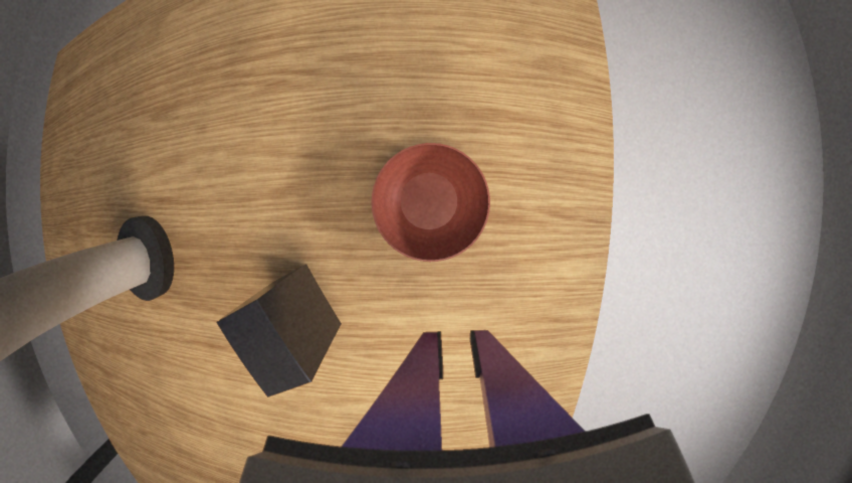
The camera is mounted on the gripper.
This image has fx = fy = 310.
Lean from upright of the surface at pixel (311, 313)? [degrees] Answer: 0°
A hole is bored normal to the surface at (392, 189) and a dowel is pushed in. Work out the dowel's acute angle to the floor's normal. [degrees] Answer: 50°
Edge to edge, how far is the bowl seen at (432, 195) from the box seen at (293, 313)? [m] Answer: 0.074 m
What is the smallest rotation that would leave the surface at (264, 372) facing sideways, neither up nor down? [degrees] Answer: 90°
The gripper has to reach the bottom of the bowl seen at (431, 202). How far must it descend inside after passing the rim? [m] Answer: 0.033 m
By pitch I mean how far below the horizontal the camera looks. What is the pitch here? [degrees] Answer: 80°
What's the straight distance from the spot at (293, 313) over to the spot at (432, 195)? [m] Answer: 0.134 m
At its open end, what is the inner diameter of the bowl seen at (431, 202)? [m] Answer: 0.079 m
